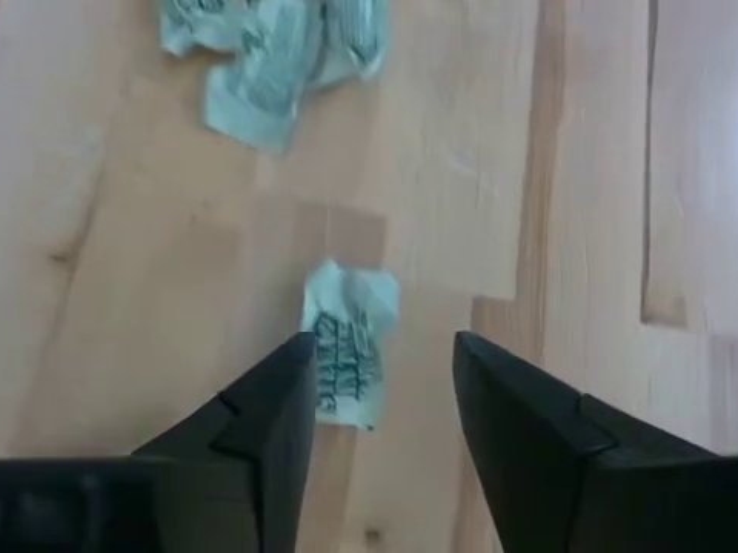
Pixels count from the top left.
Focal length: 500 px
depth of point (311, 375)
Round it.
Approximately 9 centimetres.
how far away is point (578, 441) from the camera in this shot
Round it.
Approximately 6 centimetres.
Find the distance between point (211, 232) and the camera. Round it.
Approximately 15 centimetres.
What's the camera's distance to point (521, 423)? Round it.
Approximately 7 centimetres.
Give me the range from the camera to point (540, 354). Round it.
Approximately 16 centimetres.
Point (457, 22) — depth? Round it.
Approximately 18 centimetres.
